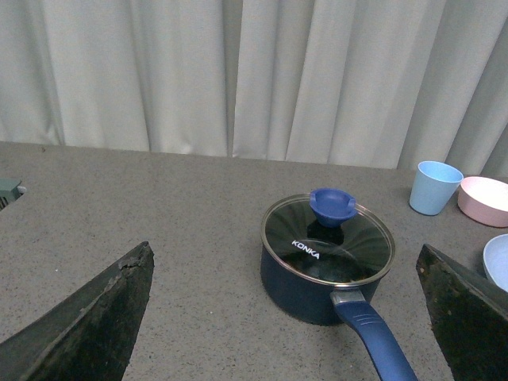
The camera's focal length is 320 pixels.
**Hey, is the pot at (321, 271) within 0.5 m of your fingertips right now?**
Yes

